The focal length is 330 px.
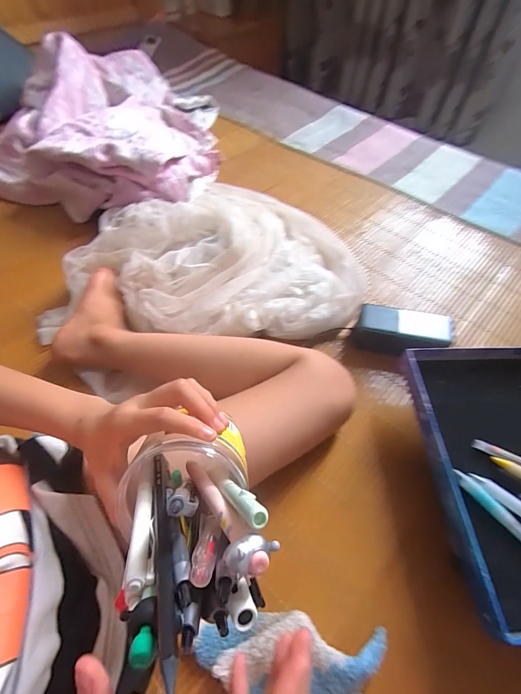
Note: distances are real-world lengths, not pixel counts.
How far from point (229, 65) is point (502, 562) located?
64.25 inches

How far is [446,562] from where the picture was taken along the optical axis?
0.348 m

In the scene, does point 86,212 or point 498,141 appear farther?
point 498,141

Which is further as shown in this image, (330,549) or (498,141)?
(498,141)

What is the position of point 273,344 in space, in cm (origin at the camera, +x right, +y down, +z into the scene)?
(1.7, -0.3, 43.3)

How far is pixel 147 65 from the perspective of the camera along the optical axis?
112.4 cm

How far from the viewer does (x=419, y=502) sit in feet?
1.219

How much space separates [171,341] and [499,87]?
4.389 ft

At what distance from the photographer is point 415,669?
311 millimetres

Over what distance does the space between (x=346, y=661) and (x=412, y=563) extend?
0.398 ft

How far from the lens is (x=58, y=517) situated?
26.2cm

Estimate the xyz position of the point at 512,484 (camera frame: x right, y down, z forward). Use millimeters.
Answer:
(251, 136, 332)

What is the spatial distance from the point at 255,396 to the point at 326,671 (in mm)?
239

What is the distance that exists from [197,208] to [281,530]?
0.499 metres

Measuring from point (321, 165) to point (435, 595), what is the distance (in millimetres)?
906

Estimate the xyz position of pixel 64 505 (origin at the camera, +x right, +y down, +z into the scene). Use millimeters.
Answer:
(-156, 126, 265)

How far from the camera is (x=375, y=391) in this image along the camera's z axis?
48.8 cm

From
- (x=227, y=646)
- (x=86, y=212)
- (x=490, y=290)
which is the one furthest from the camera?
(x=86, y=212)

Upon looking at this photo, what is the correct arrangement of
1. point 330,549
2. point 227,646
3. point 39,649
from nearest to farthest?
1. point 39,649
2. point 227,646
3. point 330,549

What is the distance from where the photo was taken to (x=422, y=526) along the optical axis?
36.0cm

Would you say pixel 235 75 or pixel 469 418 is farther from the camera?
pixel 235 75

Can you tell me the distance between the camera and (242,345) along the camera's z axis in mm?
435

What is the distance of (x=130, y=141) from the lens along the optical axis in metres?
0.678
